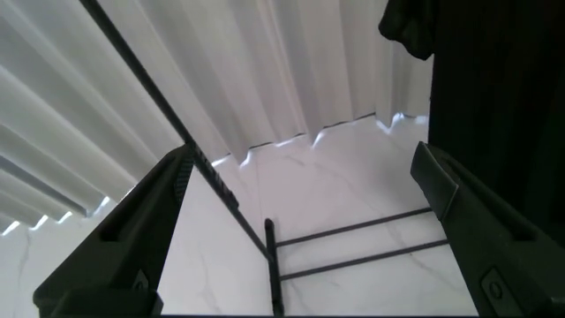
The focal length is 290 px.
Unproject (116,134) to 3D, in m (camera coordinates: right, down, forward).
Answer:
(-0.815, -0.130, 1.410)

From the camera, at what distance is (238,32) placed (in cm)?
111.9

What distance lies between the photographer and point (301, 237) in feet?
4.05

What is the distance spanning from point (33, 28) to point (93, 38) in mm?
188

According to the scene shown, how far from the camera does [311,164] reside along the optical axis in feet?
4.80

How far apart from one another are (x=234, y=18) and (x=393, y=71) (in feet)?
2.34

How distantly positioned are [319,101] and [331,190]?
1.469 feet

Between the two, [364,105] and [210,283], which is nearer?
[210,283]

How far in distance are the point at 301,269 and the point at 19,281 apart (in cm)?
143.8

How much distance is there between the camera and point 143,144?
1487mm

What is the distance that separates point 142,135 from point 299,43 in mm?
897

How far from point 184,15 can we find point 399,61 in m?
0.91

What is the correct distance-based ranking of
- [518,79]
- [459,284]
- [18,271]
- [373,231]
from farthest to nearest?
[18,271], [373,231], [459,284], [518,79]

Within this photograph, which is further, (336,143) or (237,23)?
(336,143)

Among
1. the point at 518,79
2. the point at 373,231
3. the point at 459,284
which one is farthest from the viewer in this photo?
the point at 373,231

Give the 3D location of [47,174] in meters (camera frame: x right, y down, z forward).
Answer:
(-1.161, 0.067, 1.409)

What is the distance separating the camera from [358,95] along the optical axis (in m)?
1.45

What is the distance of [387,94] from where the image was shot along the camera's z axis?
136.6 centimetres

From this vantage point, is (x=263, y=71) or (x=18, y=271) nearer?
(x=263, y=71)

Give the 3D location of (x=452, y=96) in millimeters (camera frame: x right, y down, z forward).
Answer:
(339, -127, 566)

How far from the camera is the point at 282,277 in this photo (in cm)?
114.6

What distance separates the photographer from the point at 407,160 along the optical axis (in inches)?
52.73

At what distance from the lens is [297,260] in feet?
3.86
